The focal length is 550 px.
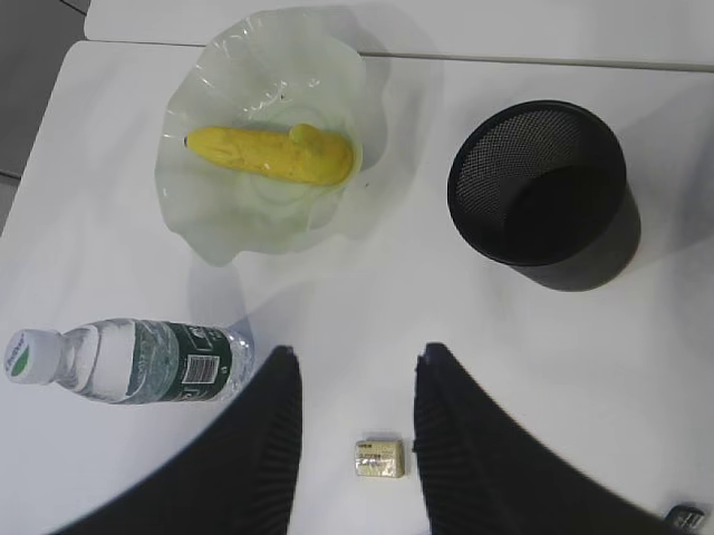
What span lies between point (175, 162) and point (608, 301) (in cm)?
35.3

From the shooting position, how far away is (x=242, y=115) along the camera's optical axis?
1.609ft

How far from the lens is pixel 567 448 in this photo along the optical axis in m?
0.33

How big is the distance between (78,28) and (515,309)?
1.12 metres

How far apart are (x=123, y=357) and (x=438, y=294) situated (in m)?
0.21

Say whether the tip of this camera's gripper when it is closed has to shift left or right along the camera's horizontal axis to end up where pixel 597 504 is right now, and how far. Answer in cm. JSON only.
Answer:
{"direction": "right", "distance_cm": 2.9}

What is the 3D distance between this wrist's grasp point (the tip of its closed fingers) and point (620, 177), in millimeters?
169

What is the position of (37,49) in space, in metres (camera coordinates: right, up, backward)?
(-0.626, 0.382, -1.075)

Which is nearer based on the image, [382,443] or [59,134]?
[382,443]

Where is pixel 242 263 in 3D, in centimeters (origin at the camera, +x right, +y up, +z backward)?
(-10.1, -1.6, -47.7)

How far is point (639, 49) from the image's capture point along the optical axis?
1.101ft

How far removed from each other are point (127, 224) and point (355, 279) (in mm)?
287

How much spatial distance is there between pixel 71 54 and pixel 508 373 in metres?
0.67

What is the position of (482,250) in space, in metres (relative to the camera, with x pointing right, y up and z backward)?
(0.060, -0.002, -0.266)

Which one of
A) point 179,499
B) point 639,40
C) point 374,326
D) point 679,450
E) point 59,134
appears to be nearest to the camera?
point 179,499

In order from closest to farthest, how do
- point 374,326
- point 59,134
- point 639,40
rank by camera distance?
point 639,40 < point 374,326 < point 59,134

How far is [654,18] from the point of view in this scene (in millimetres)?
334

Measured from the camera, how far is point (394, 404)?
385 millimetres

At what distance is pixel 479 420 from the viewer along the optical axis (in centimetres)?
8.5

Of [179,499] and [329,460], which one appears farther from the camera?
[329,460]

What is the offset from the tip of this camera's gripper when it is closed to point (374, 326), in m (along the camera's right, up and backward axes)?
(0.012, -0.033, -0.276)

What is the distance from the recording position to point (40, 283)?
628mm

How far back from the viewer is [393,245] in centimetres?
40.0

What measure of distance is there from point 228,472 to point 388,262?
0.33 metres

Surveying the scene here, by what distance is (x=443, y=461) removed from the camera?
9.1 cm

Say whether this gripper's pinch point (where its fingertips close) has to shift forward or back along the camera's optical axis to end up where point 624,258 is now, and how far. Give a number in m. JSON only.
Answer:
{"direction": "forward", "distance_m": 0.178}

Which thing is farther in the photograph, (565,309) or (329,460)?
(329,460)
